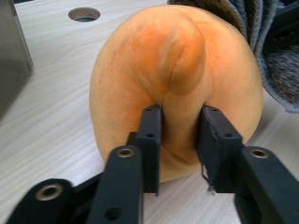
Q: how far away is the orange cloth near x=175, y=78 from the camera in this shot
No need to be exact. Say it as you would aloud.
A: Nine centimetres.
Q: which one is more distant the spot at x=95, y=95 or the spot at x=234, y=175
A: The spot at x=95, y=95.
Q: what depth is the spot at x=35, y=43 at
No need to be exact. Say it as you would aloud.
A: Twenty-eight centimetres.
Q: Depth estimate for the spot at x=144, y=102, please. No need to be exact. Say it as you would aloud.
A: Ten centimetres.
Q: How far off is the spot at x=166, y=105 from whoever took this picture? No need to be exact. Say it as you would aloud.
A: Ten centimetres.
